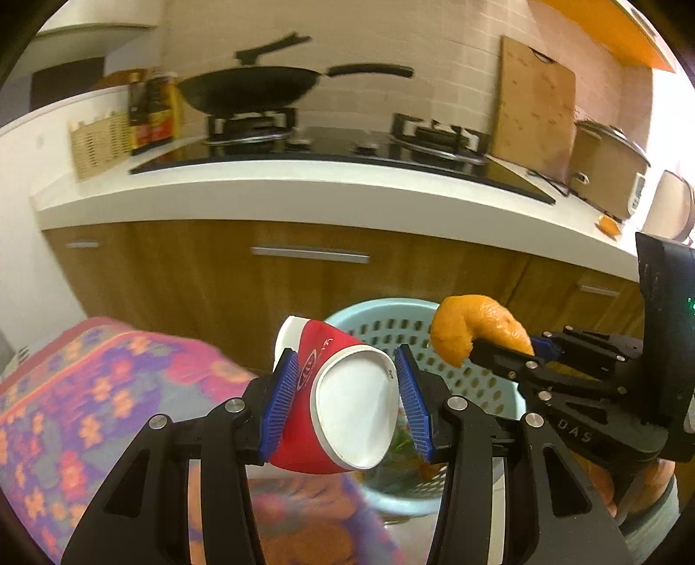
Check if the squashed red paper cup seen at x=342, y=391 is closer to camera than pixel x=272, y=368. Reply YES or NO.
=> YES
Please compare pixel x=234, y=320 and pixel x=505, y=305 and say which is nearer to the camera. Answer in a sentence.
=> The nearer to the camera, of pixel x=234, y=320 and pixel x=505, y=305, is pixel x=505, y=305.
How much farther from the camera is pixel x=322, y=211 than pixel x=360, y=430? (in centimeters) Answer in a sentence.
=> Seen from the camera, pixel x=322, y=211 lies further off than pixel x=360, y=430 by about 18.0cm.
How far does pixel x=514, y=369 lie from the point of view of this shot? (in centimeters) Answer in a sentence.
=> From the viewpoint of this photo, pixel x=514, y=369 is 12.7cm away.
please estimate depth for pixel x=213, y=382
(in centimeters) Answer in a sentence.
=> Pixel x=213, y=382 is at a depth of 19.0cm.
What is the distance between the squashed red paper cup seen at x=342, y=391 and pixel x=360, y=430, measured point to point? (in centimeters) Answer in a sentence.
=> Measured point to point, the squashed red paper cup seen at x=342, y=391 and pixel x=360, y=430 are 1.8cm apart.
